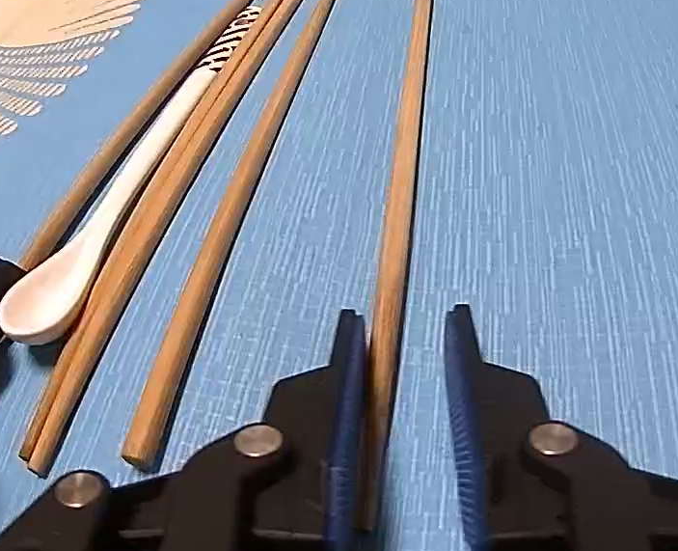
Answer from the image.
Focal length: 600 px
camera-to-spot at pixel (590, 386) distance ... 11.9 centimeters
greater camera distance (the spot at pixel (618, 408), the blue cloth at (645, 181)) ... the blue cloth at (645, 181)
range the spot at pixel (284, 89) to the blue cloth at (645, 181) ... 12.5 centimeters
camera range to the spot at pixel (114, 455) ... 12.4 centimeters
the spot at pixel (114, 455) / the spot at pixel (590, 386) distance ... 10.6 centimeters
